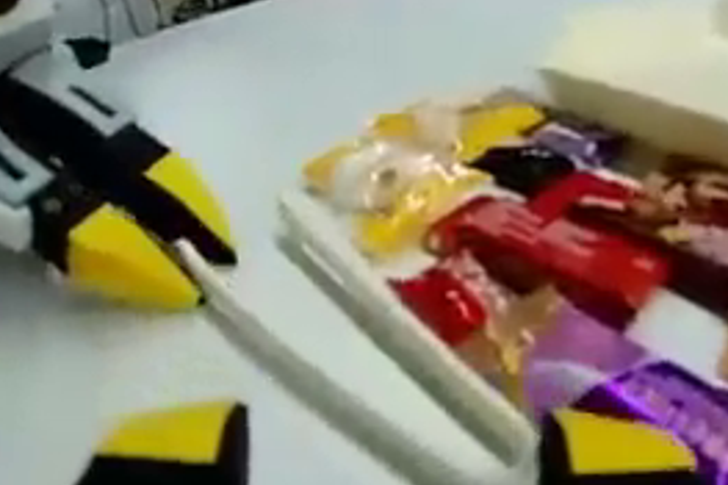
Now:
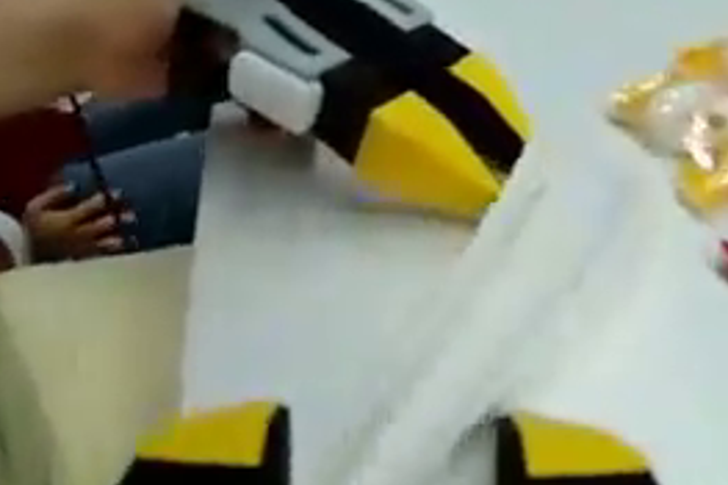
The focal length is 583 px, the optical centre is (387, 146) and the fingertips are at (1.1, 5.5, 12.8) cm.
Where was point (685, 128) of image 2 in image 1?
[364, 187]
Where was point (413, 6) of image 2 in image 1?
[117, 108]
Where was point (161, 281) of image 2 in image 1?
out of view
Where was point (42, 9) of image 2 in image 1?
out of view
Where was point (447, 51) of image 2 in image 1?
[146, 152]
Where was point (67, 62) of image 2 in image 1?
out of view
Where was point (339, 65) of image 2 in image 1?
[43, 186]
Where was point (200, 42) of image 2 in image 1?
out of view
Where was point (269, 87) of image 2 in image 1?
out of view
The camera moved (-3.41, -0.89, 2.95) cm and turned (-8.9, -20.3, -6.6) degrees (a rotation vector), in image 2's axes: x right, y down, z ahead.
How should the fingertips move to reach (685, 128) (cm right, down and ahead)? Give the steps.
Same point in image 1: (364, 187)
Lens distortion: too large to triangulate
Depth ≈ 18.5 cm
Right of the camera ≈ 10.4 cm
Down from the camera ≈ -0.6 cm
From the fingertips = (right, down, depth) − fingertips = (10.4, -0.6, 18.5) − (1.1, 5.5, 12.8) = (9.3, -6.1, 5.7) cm
Between the fingers? no
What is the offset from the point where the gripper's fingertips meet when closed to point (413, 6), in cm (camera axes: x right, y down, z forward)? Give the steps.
Same point in image 1: (117, 108)
Lens distortion: too large to triangulate
Depth ≈ 23.2 cm
Right of the camera = (x − centre x) × depth / focal length = (413 − 387) × 23.2 / 583 = 1.0 cm
Down from the camera = (y − centre y) × depth / focal length = (6 − 146) × 23.2 / 583 = -5.6 cm
From the fingertips = (right, down, depth) − fingertips = (1.0, -5.6, 23.2) − (1.1, 5.5, 12.8) = (-0.1, -11.1, 10.4) cm
Between the fingers? no
